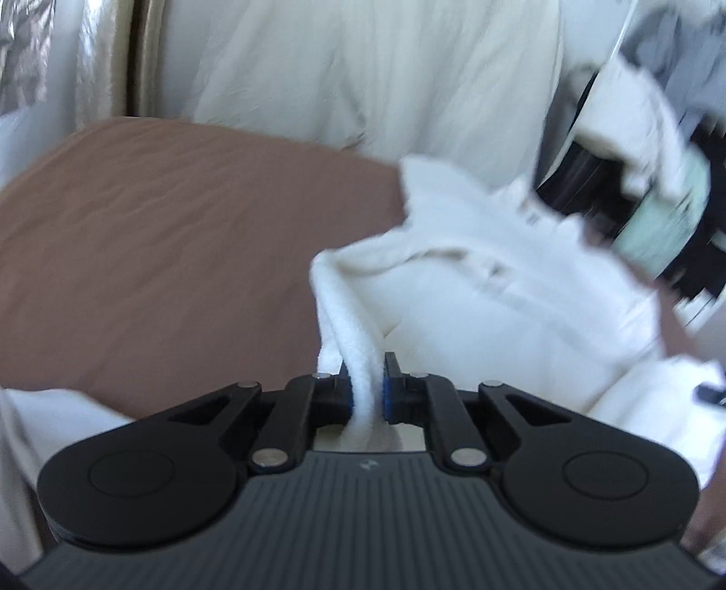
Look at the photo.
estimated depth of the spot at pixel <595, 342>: 336 millimetres
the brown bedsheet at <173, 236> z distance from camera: 305 millimetres
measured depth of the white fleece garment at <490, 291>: 343 millimetres
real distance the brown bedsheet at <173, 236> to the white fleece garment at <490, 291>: 336 millimetres
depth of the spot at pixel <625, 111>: 662 millimetres
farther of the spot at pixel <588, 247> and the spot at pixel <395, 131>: The spot at pixel <395, 131>
